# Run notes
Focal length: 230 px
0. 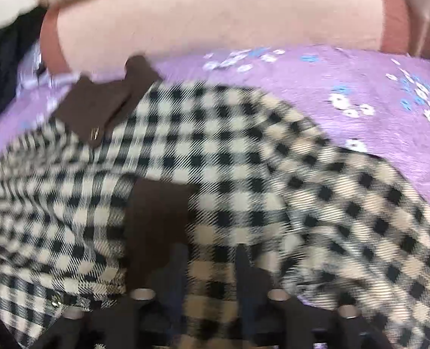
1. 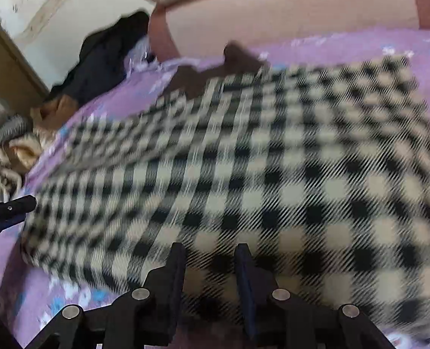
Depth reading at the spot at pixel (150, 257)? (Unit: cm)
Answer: approx. 15.4 centimetres
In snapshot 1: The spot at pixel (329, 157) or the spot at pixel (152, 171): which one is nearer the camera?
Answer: the spot at pixel (329, 157)
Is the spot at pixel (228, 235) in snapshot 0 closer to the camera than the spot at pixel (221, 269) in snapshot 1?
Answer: nope
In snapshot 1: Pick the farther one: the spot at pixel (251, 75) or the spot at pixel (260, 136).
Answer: the spot at pixel (251, 75)
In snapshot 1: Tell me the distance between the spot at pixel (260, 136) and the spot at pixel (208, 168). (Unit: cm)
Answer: approx. 5.4 centimetres
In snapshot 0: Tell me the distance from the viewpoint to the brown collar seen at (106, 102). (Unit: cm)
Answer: approx. 27.4 centimetres
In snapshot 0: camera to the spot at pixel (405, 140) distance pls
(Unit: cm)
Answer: approx. 19.5 centimetres
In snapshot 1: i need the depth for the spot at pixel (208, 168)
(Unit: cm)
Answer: approx. 18.8 centimetres
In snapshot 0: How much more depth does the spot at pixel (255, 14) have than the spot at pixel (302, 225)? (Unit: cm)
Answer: approx. 15.4 centimetres
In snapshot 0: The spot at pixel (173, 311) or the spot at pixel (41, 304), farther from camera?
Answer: the spot at pixel (41, 304)
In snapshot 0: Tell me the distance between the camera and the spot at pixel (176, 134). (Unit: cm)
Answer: approx. 23.1 centimetres
